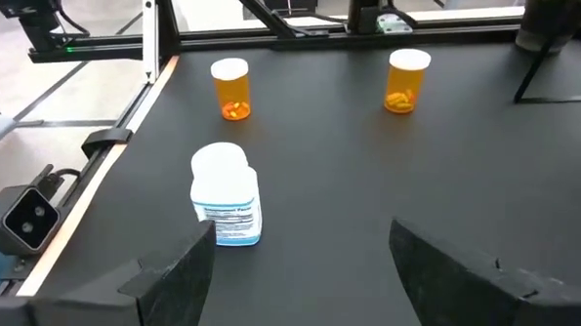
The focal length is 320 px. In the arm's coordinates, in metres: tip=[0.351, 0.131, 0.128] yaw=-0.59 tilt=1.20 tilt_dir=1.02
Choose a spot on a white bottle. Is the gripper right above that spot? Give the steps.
White bottle: pixel (224, 189)
Going straight down, the gripper lands: below the image
Gap right in the image ≈ -0.052 m
Gap up in the image ≈ 0.096 m
Image right, in the arm's axes = (cos(yaw), sin(yaw)) = (cos(-0.59), sin(-0.59)) = (0.831, -0.556)
Image up, in the arm's axes = (-sin(yaw), cos(yaw)) = (0.556, 0.831)
Move = gap right × image right + gap up × image up = -0.052 × (0.831, -0.556) + 0.096 × (0.556, 0.831) = (0.010, 0.109) m
Target = tip + move = (0.351, 0.131) + (0.010, 0.109) = (0.361, 0.240) m
Distance to move = √(0.010² + 0.109²) = 0.109 m
Lined up (within 0.02 m)? 0.109 ≥ 0.02, so no
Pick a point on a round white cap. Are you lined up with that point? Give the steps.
Round white cap: pixel (228, 68)
Going straight down, the gripper lands: below the image
Gap right in the image ≈ -0.072 m
Gap up in the image ≈ 0.308 m
Image right, in the arm's axes = (cos(yaw), sin(yaw)) = (cos(-0.59), sin(-0.59)) = (0.831, -0.556)
Image up, in the arm's axes = (-sin(yaw), cos(yaw)) = (0.556, 0.831)
Move = gap right × image right + gap up × image up = -0.072 × (0.831, -0.556) + 0.308 × (0.556, 0.831) = (0.111, 0.296) m
Target = tip + move = (0.351, 0.131) + (0.111, 0.296) = (0.462, 0.427) m
Distance to move = √(0.111² + 0.296²) = 0.316 m
Lined up (within 0.02 m)? 0.316 ≥ 0.02, so no
